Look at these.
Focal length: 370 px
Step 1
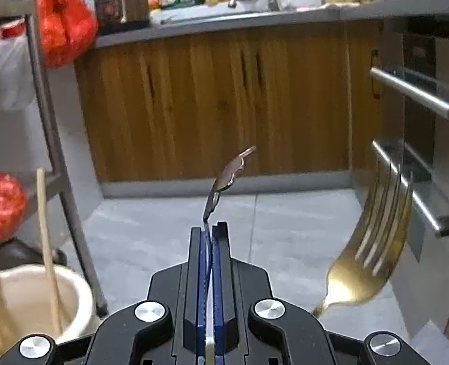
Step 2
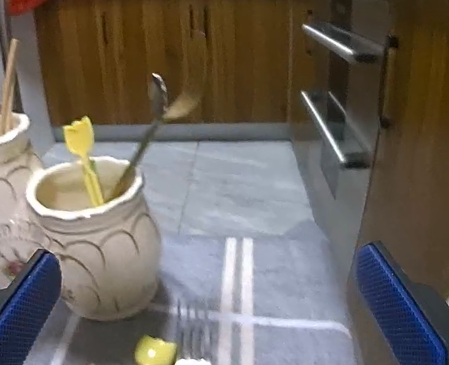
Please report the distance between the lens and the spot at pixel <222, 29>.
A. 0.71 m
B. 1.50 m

B. 1.50 m

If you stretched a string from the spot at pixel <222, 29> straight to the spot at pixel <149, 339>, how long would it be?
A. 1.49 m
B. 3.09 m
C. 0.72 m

A. 1.49 m

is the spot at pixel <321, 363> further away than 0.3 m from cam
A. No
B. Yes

A. No

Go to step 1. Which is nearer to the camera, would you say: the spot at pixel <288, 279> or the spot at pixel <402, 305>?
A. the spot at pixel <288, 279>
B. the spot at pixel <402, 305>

B. the spot at pixel <402, 305>

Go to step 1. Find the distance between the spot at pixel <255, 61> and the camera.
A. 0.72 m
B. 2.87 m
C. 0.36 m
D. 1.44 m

D. 1.44 m

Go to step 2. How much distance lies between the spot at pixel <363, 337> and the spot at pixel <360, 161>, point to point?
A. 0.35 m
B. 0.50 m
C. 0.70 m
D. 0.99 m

A. 0.35 m

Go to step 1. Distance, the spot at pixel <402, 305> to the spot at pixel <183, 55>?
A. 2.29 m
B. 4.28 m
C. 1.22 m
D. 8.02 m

C. 1.22 m

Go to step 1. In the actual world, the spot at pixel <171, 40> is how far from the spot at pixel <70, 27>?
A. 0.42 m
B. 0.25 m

A. 0.42 m

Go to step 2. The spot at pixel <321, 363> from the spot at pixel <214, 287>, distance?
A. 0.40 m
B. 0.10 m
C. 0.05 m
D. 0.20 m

B. 0.10 m

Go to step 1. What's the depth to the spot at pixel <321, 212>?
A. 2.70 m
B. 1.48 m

B. 1.48 m

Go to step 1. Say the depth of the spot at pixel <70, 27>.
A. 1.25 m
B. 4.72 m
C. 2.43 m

A. 1.25 m

